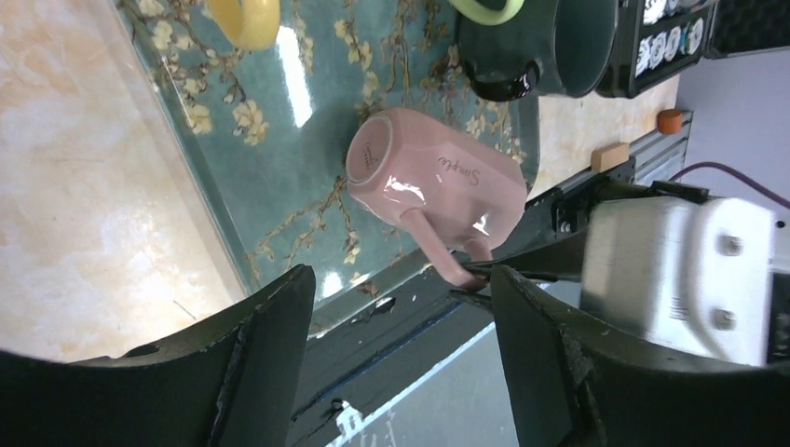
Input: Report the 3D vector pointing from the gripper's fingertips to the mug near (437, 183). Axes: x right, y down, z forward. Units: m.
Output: 0.022, -0.043, 0.096
